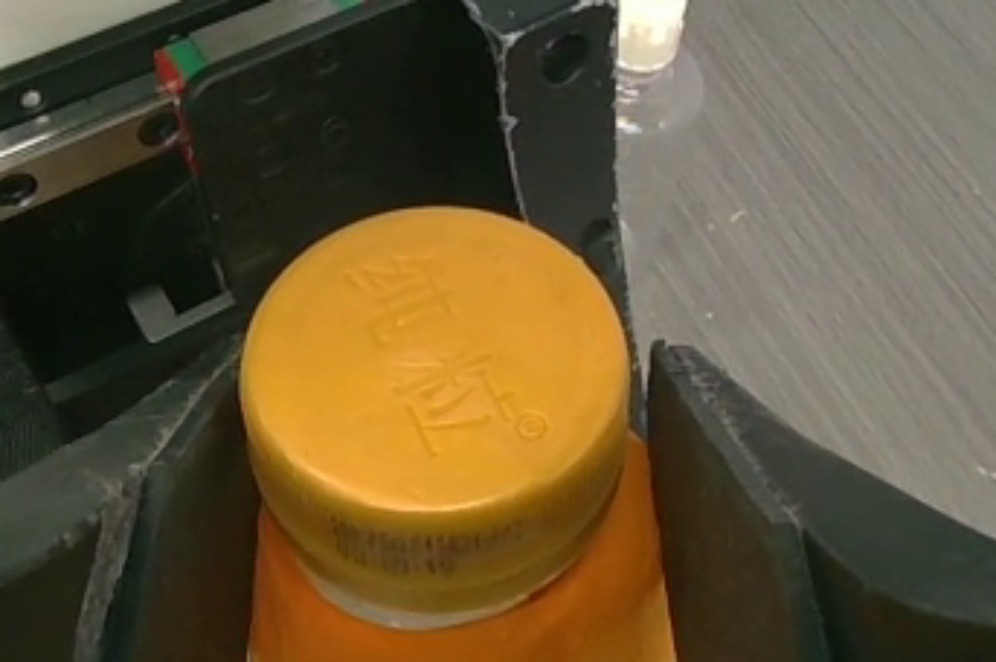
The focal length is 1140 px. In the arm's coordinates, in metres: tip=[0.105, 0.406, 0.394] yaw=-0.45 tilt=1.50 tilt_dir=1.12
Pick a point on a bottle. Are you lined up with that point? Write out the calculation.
Bottle: at (463, 637)
Where the gripper would land if lowered vertically: (462, 368)
Error right in the picture ≈ 0.000 m
Error up in the picture ≈ -0.038 m
Picture right, in the arm's axes = (cos(yaw), sin(yaw)) = (cos(-0.45), sin(-0.45)) = (0.900, -0.435)
Picture up, in the arm's axes = (-sin(yaw), cos(yaw)) = (0.435, 0.900)
Move = error right * picture right + error up * picture up = 0.000 * (0.900, -0.435) + (-0.038) * (0.435, 0.900) = (-0.017, -0.034) m
Target = tip + move = (0.105, 0.406) + (-0.017, -0.034) = (0.088, 0.372) m
Length of the move = sqrt((-0.017)^2 + (-0.034)^2) = 0.038 m
Lined up (within 0.02 m)? 0.038 >= 0.02, so no
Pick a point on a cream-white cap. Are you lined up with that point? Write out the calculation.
Cream-white cap: at (648, 1)
Where the gripper would land if lowered vertically: (462, 368)
Error right in the picture ≈ 0.077 m
Error up in the picture ≈ 0.267 m
Picture right, in the arm's axes = (cos(yaw), sin(yaw)) = (cos(-0.45), sin(-0.45)) = (0.900, -0.435)
Picture up, in the arm's axes = (-sin(yaw), cos(yaw)) = (0.435, 0.900)
Move = error right * picture right + error up * picture up = 0.077 * (0.900, -0.435) + 0.267 * (0.435, 0.900) = (0.185, 0.207) m
Target = tip + move = (0.105, 0.406) + (0.185, 0.207) = (0.290, 0.613) m
Length of the move = sqrt(0.185^2 + 0.207^2) = 0.278 m
Lined up (within 0.02 m)? 0.278 >= 0.02, so no
